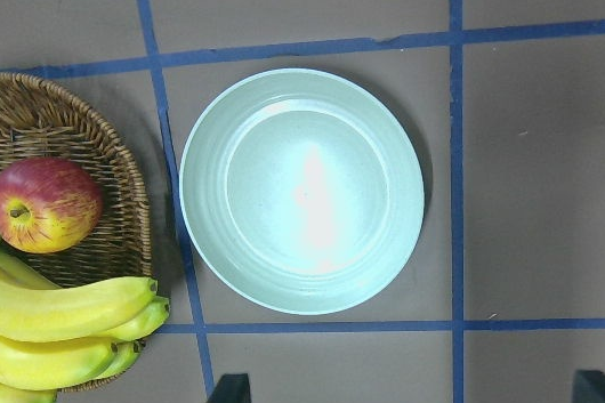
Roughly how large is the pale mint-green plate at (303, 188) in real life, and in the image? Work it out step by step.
Real size ≈ 19.6 cm
Edges: (301, 69), (301, 313)
Apparent size = 313 − 69 = 244 px
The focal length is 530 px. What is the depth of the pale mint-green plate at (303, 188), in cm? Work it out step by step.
Depth = focal length × real size ÷ apparent size = 530 × 19.6 ÷ 244 = 42.6 cm
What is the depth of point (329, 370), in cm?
49.8
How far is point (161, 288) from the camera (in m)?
0.489
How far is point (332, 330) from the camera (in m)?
0.485
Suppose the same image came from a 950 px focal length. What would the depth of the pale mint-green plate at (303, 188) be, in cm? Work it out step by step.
Depth = focal length × real size ÷ apparent size = 950 × 19.6 ÷ 244 = 76.3 cm
